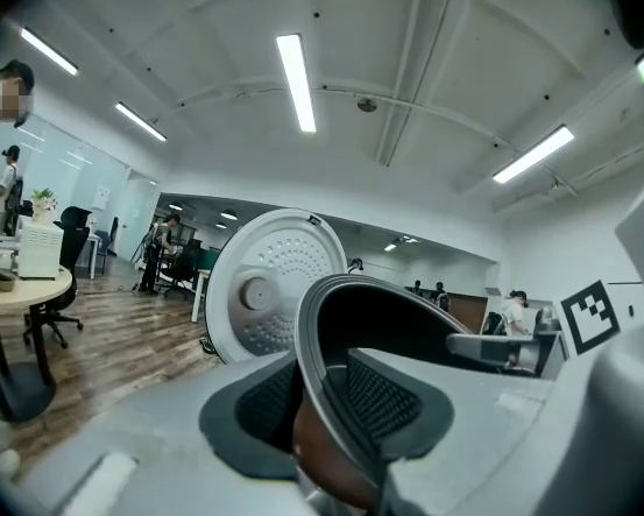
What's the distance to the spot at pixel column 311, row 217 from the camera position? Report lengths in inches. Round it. 10 in
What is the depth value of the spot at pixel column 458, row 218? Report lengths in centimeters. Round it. 272 cm
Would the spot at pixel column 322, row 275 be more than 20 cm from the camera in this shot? Yes
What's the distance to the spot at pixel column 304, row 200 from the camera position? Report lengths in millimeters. 3082 mm
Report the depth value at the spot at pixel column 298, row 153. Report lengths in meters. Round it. 3.15 m
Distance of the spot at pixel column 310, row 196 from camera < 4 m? Yes
